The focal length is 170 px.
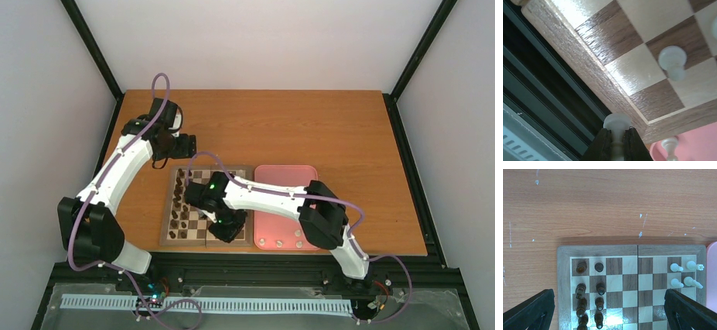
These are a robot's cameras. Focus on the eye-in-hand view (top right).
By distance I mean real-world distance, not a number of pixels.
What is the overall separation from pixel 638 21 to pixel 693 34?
0.032m

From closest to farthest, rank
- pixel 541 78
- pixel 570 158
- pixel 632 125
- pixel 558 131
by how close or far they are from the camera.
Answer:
pixel 632 125 → pixel 541 78 → pixel 558 131 → pixel 570 158

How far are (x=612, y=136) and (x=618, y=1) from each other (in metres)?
0.073

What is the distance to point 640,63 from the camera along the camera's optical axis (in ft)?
0.363

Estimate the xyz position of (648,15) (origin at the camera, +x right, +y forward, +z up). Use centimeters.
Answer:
(2.1, 9.3, 3.6)

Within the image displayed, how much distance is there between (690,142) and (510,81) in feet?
0.632

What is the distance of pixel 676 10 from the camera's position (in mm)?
90

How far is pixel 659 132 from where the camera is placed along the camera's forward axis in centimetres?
14.5

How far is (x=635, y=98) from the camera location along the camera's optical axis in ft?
0.420

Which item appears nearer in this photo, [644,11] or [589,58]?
[644,11]

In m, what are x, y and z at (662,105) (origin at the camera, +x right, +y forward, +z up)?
(0.040, 0.128, -0.019)

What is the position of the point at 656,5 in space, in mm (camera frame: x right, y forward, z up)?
(25, 90, 40)

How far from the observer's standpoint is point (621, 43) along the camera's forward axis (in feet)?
0.345

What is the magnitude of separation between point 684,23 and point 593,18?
51 mm

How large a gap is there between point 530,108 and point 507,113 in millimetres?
29

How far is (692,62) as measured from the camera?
0.345 feet

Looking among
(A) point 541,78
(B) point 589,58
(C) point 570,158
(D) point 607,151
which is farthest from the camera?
(C) point 570,158

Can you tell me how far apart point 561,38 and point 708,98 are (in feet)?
0.352

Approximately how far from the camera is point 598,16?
0.097 metres

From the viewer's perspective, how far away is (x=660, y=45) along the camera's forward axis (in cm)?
10.2

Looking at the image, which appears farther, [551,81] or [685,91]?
[551,81]

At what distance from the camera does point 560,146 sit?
0.219 meters

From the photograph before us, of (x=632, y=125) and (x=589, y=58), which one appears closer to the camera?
(x=589, y=58)
